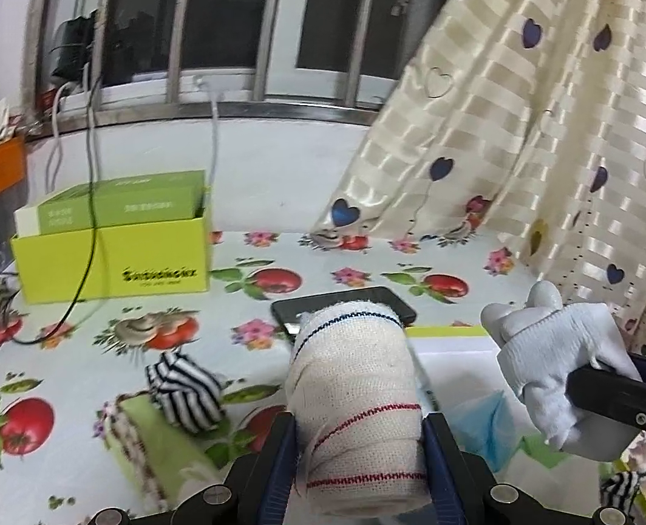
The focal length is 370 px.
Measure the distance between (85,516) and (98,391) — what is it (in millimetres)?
128

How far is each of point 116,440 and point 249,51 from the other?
0.64 meters

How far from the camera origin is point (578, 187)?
542 millimetres

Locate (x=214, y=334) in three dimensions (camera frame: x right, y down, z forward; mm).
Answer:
(-116, 73, 380)

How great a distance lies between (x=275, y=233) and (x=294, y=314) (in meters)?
0.26

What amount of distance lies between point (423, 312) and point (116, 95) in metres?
0.60

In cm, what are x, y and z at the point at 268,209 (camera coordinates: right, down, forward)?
(-9.0, -8.9, 61.6)

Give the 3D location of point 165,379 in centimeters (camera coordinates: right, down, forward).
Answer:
(-11.7, 8.1, 24.7)

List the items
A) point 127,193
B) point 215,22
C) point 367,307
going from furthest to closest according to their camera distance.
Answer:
point 215,22
point 127,193
point 367,307

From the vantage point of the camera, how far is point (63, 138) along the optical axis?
503 mm

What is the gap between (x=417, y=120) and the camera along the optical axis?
21.57 inches

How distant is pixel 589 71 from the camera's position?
48.7cm

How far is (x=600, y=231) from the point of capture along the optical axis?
0.66 m

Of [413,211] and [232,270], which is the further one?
[413,211]

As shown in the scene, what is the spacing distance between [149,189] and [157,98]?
0.24m

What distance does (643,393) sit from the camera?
9.9 cm

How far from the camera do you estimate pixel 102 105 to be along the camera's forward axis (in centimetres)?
51.7

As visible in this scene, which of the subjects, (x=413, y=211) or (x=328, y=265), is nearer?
(x=328, y=265)

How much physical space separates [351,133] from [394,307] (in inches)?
11.59

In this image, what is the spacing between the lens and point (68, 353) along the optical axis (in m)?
0.32

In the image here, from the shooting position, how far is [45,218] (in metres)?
0.36

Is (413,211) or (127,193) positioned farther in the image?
(413,211)

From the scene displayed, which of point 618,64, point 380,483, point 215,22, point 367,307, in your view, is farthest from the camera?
point 215,22
